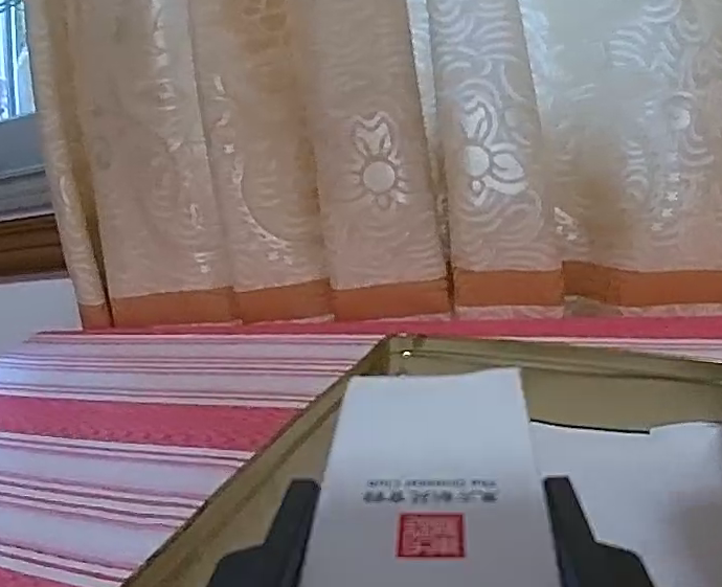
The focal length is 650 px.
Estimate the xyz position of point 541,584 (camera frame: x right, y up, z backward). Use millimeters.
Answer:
(26, -43, -85)

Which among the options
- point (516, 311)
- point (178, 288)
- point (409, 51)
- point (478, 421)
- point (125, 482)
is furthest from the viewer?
point (178, 288)

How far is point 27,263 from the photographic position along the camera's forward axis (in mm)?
618

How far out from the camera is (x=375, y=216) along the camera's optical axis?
489 mm

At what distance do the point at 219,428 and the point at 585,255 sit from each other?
12.32 inches

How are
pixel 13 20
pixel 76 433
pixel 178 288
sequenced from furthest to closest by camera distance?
pixel 13 20, pixel 178 288, pixel 76 433

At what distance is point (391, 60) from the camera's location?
44.1 cm

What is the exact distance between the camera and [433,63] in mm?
436

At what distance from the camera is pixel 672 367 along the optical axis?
11.41 inches

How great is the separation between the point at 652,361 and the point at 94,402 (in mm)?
354

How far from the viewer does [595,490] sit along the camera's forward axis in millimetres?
267

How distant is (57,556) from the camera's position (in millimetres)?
258

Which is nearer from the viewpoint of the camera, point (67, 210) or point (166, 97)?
point (166, 97)

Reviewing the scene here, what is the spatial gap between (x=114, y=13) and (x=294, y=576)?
0.490 metres

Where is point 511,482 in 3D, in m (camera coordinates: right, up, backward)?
(0.026, -0.033, -0.107)

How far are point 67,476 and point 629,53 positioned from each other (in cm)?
46.7

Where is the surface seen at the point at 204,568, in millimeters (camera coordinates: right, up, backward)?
(-57, -95, -204)

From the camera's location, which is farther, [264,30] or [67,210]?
[67,210]

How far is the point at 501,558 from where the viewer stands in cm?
9.1

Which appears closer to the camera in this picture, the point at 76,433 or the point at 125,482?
the point at 125,482

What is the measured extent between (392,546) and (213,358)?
39.4 centimetres

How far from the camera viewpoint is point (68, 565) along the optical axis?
0.251 metres

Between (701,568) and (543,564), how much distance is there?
170mm
